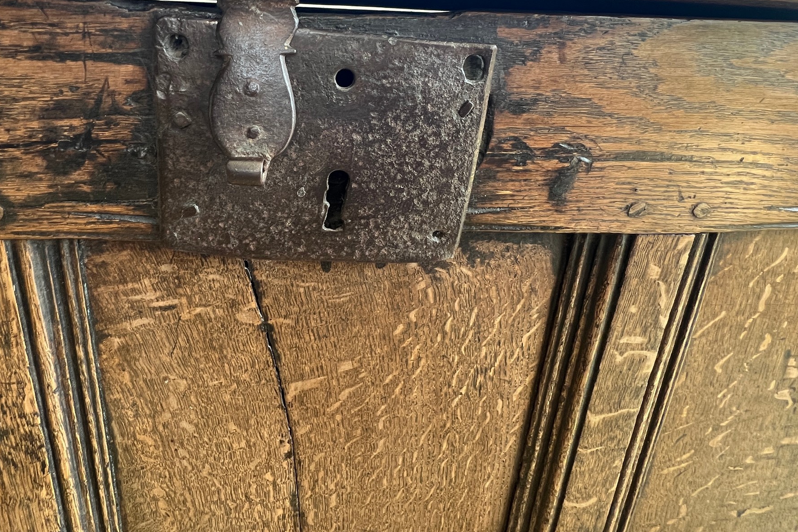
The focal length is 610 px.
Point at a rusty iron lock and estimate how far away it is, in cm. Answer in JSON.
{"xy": [311, 133], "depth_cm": 32.0}
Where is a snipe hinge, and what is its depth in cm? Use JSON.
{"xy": [255, 71], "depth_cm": 30.1}
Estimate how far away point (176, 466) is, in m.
0.410
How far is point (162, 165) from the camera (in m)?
0.322
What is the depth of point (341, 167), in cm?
32.6
